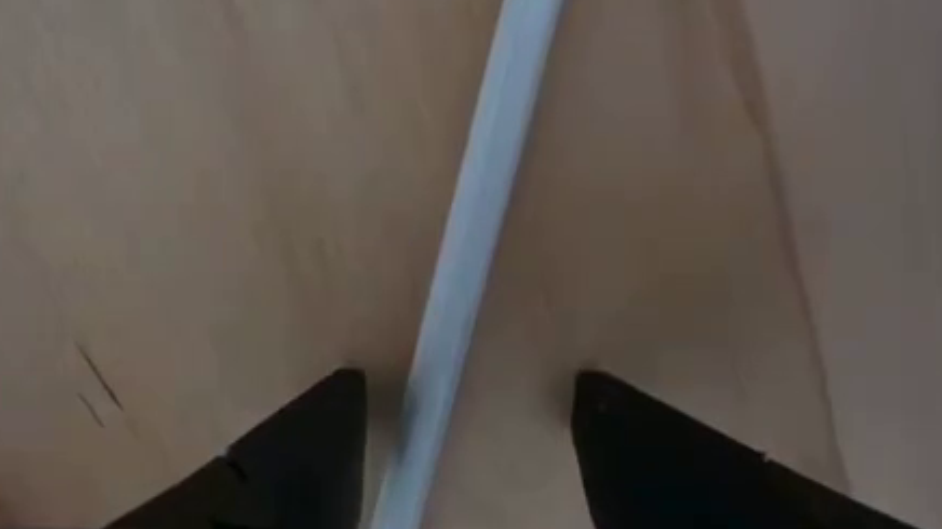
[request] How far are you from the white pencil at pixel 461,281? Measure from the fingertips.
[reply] 0.024 metres
